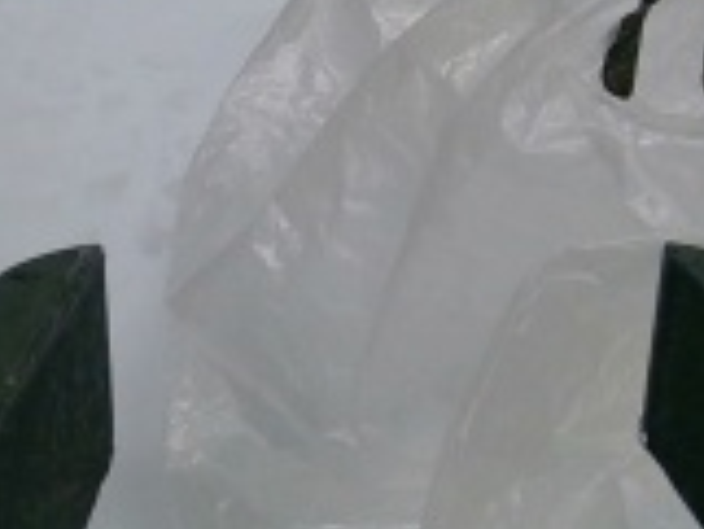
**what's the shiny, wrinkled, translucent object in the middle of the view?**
It looks like a plastic bag.

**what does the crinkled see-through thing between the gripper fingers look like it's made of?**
thin clear plastic

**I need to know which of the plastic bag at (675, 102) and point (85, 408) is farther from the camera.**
the plastic bag at (675, 102)

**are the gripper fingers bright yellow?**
no, they're dark, nearly black

